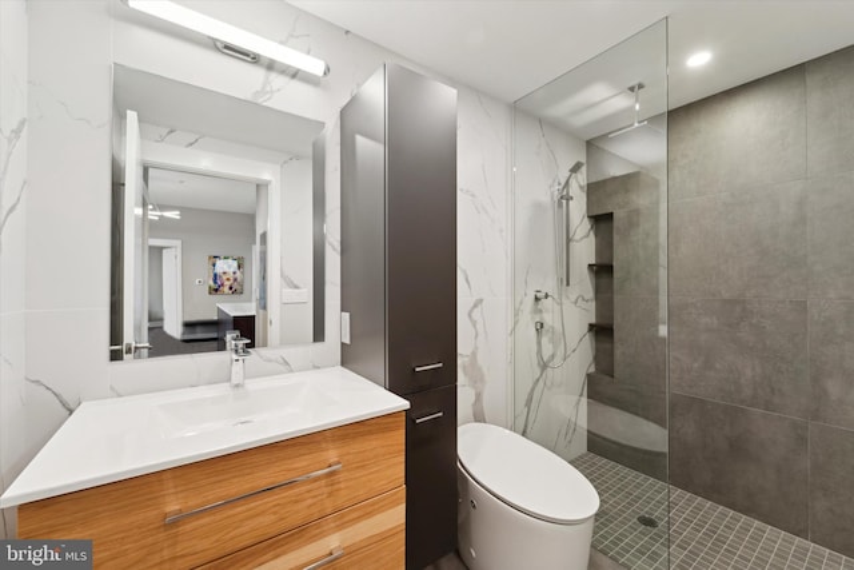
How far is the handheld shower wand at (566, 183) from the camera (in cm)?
204.9
